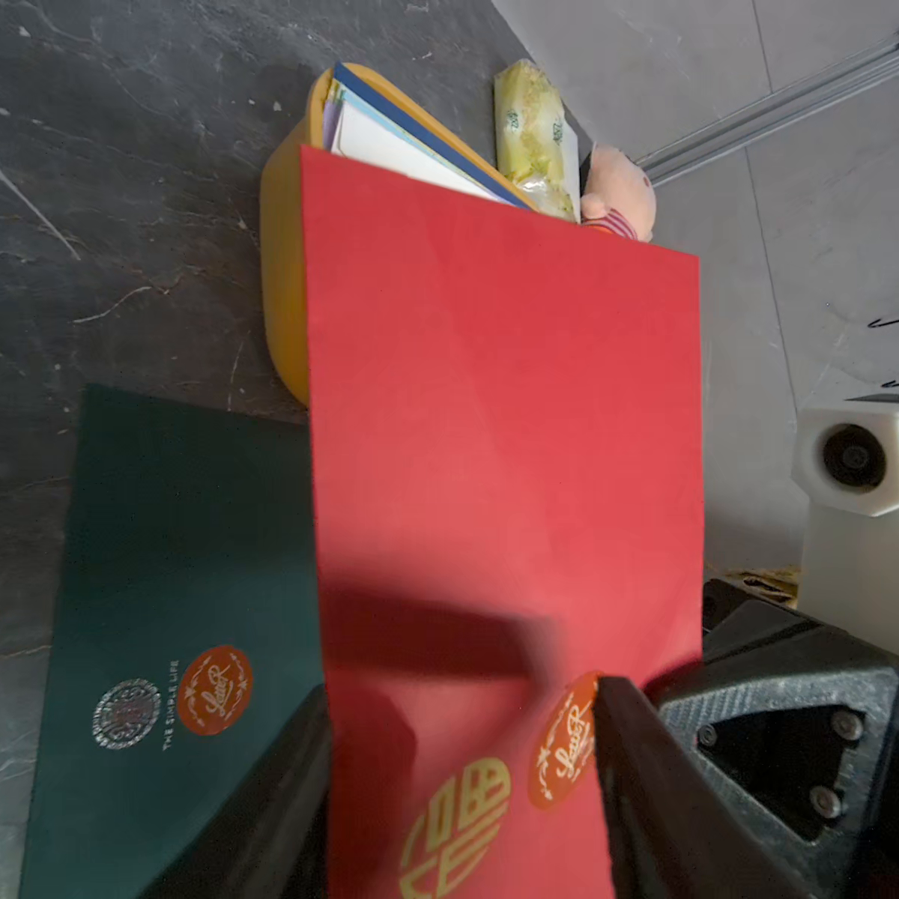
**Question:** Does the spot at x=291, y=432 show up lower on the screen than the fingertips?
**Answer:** no

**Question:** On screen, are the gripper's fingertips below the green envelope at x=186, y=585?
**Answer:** yes

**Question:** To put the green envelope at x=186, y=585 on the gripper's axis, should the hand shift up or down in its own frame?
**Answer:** down

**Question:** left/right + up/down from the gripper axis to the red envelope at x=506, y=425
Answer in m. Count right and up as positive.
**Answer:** 0.007, 0.045

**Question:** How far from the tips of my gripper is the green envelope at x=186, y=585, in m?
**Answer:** 0.155

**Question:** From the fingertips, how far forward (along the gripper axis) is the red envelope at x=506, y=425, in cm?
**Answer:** 2.5

